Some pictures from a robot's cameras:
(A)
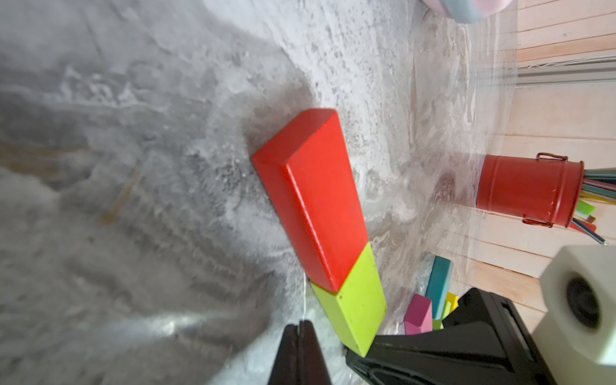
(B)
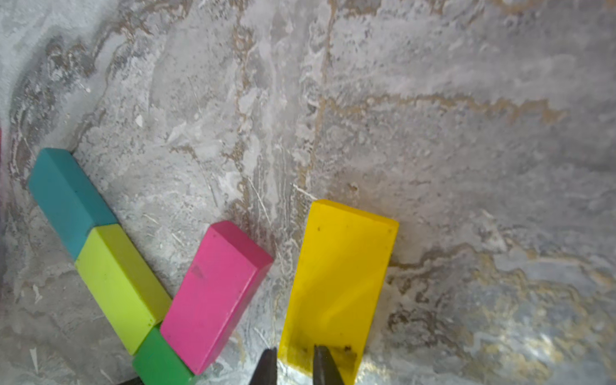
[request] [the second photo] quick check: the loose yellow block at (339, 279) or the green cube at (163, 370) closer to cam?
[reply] The loose yellow block.
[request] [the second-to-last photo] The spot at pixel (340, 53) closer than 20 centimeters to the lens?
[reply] Yes.
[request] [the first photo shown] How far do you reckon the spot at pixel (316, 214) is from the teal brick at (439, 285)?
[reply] 25.1 centimeters.
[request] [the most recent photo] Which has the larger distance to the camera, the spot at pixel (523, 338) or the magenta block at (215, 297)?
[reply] The magenta block at (215, 297).
